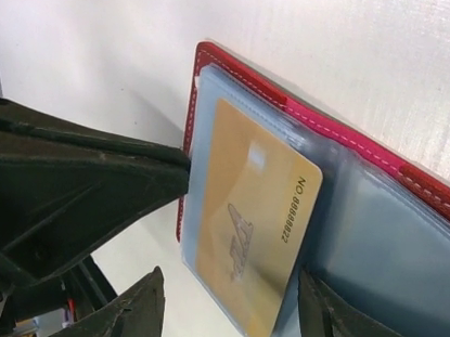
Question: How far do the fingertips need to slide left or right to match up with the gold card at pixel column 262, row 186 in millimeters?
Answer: right by 11 millimeters

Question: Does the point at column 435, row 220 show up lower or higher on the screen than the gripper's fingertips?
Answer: higher

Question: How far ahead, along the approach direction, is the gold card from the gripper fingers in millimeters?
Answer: 21 millimeters

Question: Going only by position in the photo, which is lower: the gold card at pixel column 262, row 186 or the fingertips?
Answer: the fingertips

